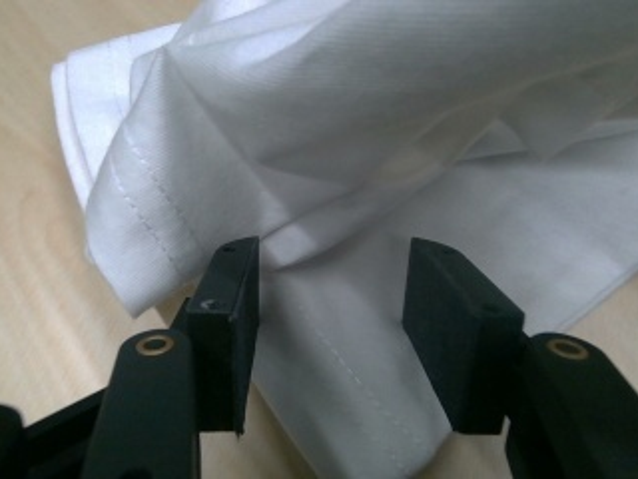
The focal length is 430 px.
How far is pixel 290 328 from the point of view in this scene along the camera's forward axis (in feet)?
0.313

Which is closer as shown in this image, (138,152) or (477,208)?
(138,152)

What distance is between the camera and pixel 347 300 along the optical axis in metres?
0.099

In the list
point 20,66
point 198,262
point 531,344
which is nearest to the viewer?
point 531,344

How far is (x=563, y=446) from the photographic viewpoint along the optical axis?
51 mm

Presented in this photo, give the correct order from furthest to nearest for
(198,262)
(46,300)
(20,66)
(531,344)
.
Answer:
(20,66) → (46,300) → (198,262) → (531,344)

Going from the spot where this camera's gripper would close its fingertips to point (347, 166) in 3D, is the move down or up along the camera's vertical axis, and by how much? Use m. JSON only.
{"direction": "up", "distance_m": 0.023}

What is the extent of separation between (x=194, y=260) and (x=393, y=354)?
4.6cm

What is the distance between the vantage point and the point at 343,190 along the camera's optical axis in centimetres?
9.0

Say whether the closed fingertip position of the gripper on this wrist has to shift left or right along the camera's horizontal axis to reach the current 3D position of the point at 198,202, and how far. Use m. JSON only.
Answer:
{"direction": "left", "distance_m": 0.024}

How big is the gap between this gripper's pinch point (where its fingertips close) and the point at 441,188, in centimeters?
3.8

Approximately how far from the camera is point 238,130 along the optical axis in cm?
7.6

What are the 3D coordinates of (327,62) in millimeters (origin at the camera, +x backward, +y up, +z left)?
(-62, 25, -1)

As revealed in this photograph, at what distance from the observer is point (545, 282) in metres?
0.105

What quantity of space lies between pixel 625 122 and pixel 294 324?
108 mm

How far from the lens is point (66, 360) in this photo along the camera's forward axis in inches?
3.95

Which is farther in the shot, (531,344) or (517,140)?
(517,140)

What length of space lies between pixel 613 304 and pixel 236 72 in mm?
103

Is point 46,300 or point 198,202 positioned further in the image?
point 46,300

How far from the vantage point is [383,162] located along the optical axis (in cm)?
8.6

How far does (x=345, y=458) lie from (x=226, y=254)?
0.151ft

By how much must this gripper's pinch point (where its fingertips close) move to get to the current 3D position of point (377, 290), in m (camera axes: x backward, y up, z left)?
(0.011, -0.003, -0.012)

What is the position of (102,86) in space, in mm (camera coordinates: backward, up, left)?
(-105, 39, 55)

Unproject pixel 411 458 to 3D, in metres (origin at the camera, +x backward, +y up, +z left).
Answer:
(-0.085, -0.043, -0.018)

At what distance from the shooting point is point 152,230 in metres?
0.078

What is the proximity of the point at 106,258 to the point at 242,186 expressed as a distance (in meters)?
0.028

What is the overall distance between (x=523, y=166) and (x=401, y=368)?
0.068 meters
